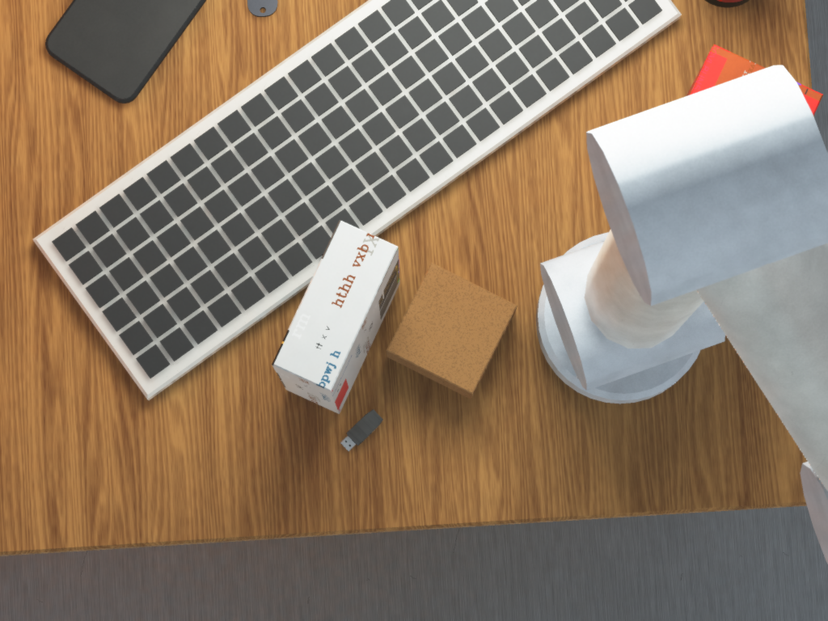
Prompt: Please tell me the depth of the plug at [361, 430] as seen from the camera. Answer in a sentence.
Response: The distance from the camera to the plug at [361, 430] is 1.71 meters.

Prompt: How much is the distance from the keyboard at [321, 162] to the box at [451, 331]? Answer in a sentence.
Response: Between the keyboard at [321, 162] and the box at [451, 331], the distance is 0.14 meters.

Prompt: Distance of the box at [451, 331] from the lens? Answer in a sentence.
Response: The depth at the box at [451, 331] is 1.68 meters.

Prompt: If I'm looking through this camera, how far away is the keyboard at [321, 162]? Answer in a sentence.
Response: The distance from the camera to the keyboard at [321, 162] is 1.72 meters.

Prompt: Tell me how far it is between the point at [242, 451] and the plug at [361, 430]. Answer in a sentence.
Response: The vector from the point at [242, 451] to the plug at [361, 430] has a length of 0.08 meters.

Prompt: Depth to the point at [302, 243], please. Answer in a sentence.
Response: Looking through the camera, the point at [302, 243] is about 1.72 meters away.

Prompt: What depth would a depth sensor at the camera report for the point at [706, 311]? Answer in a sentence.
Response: The distance from the camera to the point at [706, 311] is 1.59 meters.

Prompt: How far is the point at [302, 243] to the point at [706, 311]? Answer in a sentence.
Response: The distance separating the point at [302, 243] and the point at [706, 311] is roughly 0.28 meters.

